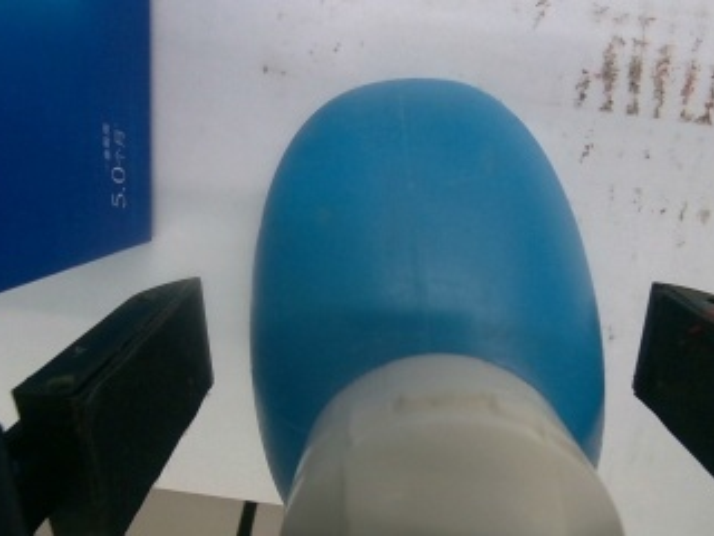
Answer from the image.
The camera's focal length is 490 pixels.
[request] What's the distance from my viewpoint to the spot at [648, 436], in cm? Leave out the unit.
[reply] 24.5
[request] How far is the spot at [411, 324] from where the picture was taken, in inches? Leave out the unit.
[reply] 2.3
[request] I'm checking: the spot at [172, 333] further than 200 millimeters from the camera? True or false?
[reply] false
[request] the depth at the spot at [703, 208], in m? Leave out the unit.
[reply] 0.216
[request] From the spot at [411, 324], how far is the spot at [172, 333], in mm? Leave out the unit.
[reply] 46
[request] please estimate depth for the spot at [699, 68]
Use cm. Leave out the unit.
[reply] 20.2
